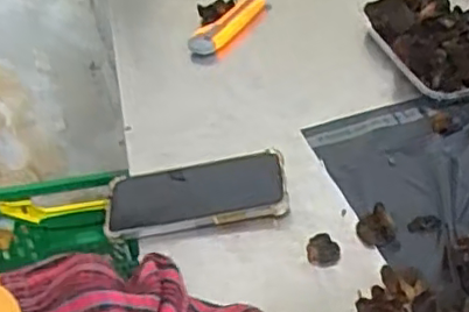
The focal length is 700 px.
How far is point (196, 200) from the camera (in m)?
0.64
